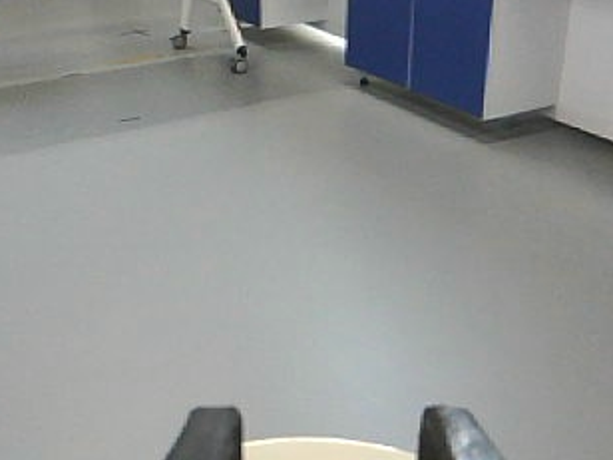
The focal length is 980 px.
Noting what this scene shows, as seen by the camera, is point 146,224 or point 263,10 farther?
point 263,10

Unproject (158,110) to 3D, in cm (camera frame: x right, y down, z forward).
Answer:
(-54.1, -43.5, 354.3)

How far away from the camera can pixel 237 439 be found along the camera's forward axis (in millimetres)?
110

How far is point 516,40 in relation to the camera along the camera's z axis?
3150 mm

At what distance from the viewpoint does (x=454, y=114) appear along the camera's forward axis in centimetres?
353.0

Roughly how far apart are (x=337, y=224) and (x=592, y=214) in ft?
2.37

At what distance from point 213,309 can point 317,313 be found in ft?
0.77

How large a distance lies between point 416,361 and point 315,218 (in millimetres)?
755

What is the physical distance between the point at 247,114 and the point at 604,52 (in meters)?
1.24

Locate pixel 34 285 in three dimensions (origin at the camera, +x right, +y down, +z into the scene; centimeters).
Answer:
(-62.7, 12.8, 225.3)

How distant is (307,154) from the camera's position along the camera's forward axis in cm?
313.5

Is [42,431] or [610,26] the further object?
[610,26]

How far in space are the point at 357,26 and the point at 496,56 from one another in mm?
716

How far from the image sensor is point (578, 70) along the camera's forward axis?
325.6cm

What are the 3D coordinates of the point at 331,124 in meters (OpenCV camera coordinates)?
(0.085, -0.373, 3.421)

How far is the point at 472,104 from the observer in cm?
323.7

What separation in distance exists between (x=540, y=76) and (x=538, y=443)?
70.65 inches

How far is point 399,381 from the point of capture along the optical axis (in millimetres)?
1945

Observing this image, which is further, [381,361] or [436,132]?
[436,132]

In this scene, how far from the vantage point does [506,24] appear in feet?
10.16

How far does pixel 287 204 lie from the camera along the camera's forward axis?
276.9 cm

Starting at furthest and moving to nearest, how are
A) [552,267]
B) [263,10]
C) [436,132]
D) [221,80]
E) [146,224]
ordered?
[263,10]
[221,80]
[436,132]
[146,224]
[552,267]

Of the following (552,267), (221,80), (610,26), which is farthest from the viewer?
(221,80)
